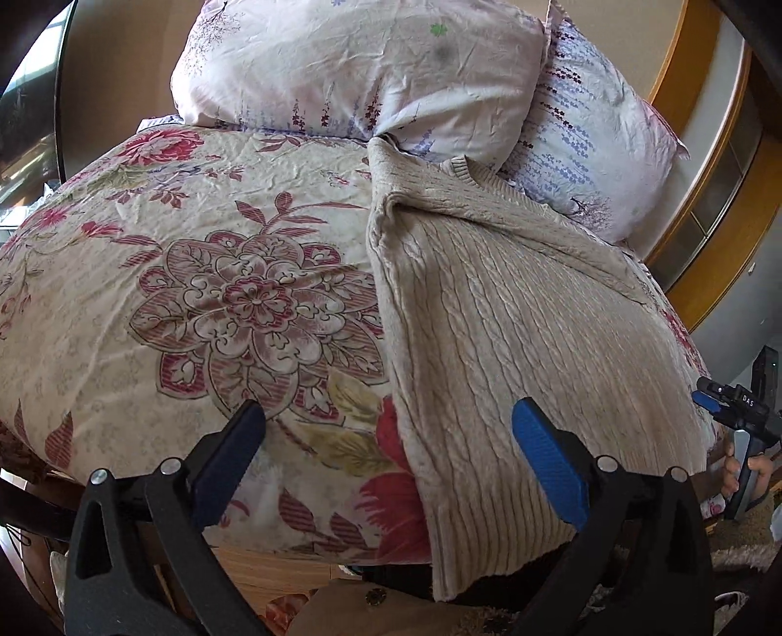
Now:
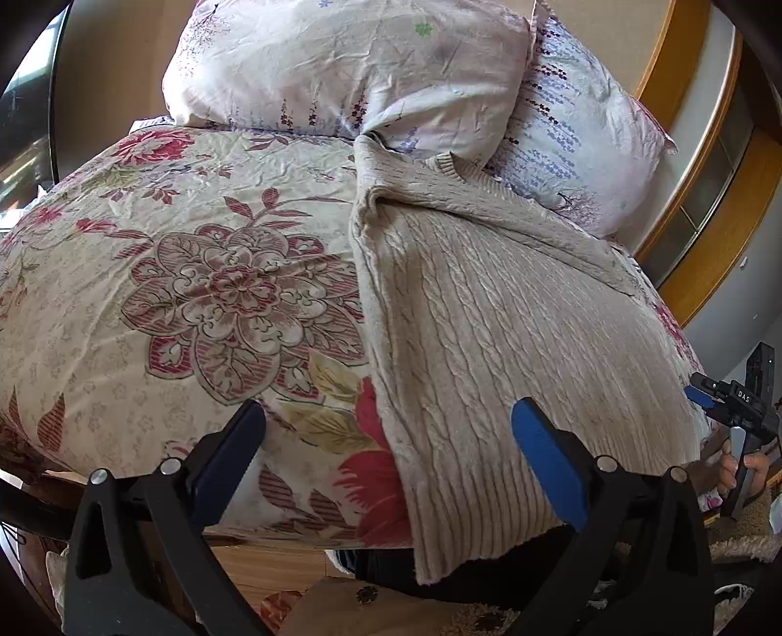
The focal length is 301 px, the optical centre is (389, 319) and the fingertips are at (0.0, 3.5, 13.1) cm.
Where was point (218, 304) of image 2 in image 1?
[231, 318]
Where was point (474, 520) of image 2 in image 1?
[492, 538]
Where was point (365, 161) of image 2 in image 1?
[380, 165]
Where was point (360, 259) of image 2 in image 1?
[379, 271]
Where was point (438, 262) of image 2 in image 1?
[457, 274]
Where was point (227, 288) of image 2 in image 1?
[241, 301]
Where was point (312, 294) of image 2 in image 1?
[330, 308]
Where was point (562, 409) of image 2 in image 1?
[578, 426]
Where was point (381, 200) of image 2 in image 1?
[398, 207]
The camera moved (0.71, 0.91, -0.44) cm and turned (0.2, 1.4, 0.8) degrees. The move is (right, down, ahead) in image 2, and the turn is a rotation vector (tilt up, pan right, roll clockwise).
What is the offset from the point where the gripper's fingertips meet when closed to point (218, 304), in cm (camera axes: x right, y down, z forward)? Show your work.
In image 1: (231, 318)
Lens distortion: too large to triangulate
Depth by eye: about 13.9 cm
Right of the camera: about -9.0 cm
Down from the camera: about -0.8 cm
From the fingertips = (right, down, depth) - fingertips = (-9.0, -0.8, 13.9) - (0.0, 3.5, 13.1) = (-9.0, -4.3, 0.8) cm
Is that point where the fingertips would close? no
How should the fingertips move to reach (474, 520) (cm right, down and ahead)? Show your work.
In image 1: (492, 538)
Lens distortion: too large to triangulate
Depth by eye: about 10.5 cm
Right of the camera: about 3.7 cm
Down from the camera: about 8.7 cm
From the fingertips = (right, down, depth) - fingertips = (3.7, 8.7, 10.5) - (0.0, 3.5, 13.1) = (3.7, 5.2, -2.6) cm
Is that point where the fingertips would close? no
